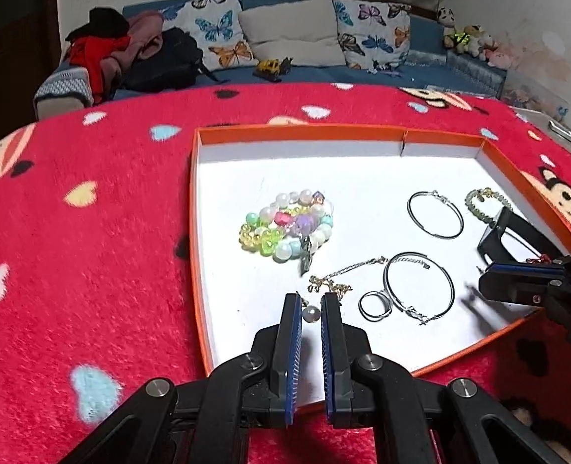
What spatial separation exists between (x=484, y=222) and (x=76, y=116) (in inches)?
17.86

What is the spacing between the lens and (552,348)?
0.141 meters

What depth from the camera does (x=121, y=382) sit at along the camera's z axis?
12.0 centimetres

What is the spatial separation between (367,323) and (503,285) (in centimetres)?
8.2

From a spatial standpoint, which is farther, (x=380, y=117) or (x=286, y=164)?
(x=380, y=117)

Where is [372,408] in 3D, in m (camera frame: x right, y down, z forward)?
(0.021, 0.046, 0.067)

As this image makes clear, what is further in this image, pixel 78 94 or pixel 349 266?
pixel 78 94

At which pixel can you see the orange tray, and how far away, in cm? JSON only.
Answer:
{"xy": [519, 179], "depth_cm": 23.7}

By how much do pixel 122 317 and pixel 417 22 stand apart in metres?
2.353

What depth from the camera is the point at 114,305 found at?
14.8 cm

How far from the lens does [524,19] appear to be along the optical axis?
4.008ft

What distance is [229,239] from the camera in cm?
18.1

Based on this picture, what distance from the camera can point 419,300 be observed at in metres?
0.164

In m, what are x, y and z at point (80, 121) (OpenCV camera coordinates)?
(-0.246, -0.126, 0.284)

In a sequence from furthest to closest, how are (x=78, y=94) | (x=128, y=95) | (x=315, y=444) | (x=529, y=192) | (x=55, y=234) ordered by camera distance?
(x=128, y=95), (x=78, y=94), (x=529, y=192), (x=55, y=234), (x=315, y=444)

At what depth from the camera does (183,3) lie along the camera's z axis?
117.1 centimetres

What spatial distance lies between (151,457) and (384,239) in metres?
0.180

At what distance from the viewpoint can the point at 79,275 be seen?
0.156 m
